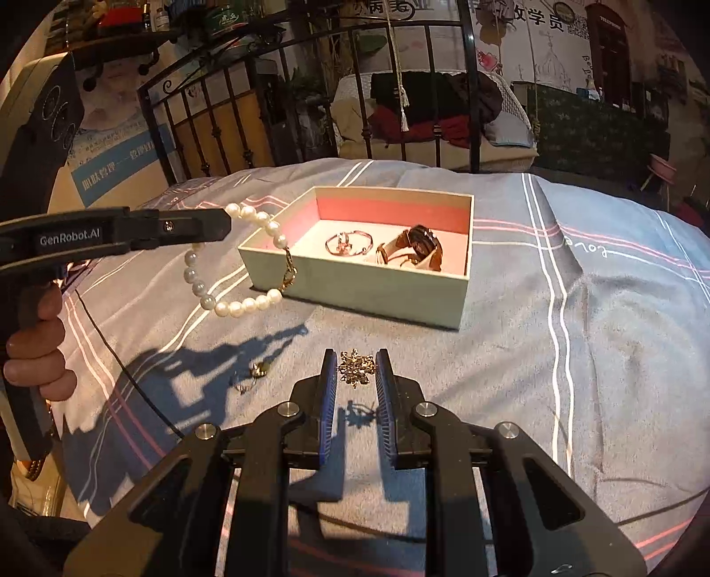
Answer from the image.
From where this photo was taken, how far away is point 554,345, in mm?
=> Roughly 156 millimeters from the viewpoint.
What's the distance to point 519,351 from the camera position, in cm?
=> About 16.0 centimeters.
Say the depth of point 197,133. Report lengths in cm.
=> Looks like 84.0 centimeters.
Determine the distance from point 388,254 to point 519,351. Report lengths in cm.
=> Around 15.5 centimeters, point to point.
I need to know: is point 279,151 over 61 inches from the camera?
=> No
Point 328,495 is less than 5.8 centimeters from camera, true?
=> No
